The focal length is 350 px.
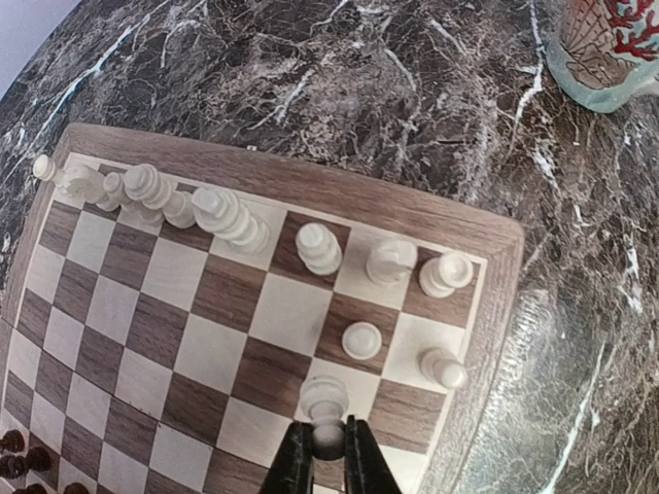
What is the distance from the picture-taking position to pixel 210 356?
152mm

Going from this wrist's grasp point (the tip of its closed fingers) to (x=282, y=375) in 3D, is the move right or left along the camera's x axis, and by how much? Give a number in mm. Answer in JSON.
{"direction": "left", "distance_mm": 19}

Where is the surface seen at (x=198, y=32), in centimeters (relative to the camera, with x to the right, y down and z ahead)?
(-9.9, -17.6, 23.9)

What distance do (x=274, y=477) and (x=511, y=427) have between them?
6.00 inches

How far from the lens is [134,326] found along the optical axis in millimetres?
158

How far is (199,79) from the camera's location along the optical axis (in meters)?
0.225

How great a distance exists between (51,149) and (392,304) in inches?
11.23

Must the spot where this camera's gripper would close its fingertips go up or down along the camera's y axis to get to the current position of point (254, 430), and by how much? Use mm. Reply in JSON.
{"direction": "down", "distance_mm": 28}

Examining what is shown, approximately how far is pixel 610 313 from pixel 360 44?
243mm

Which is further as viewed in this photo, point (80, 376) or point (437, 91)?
point (437, 91)

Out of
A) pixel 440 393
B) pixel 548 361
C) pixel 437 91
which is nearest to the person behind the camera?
pixel 440 393

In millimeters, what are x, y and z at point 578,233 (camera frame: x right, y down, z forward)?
(158, -10, 177)

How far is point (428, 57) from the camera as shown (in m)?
0.214

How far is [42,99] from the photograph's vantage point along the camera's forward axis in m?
0.244

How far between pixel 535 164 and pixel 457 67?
8.6cm

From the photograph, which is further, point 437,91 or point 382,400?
point 437,91

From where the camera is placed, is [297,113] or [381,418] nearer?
[381,418]

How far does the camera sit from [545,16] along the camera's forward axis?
8.68 inches

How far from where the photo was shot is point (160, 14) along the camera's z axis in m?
0.252

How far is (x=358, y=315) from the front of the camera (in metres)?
0.150

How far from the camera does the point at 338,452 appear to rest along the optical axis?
84mm

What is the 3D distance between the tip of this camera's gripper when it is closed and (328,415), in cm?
0.7

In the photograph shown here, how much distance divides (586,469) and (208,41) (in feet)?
1.302

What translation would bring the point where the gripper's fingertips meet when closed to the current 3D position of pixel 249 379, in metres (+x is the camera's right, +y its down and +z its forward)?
(-0.034, 0.004, 0.056)

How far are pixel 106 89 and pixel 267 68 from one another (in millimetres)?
140

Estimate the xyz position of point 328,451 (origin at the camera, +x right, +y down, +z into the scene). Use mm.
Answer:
(2, 54, 84)

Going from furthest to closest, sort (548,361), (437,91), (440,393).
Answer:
(437,91) > (548,361) > (440,393)
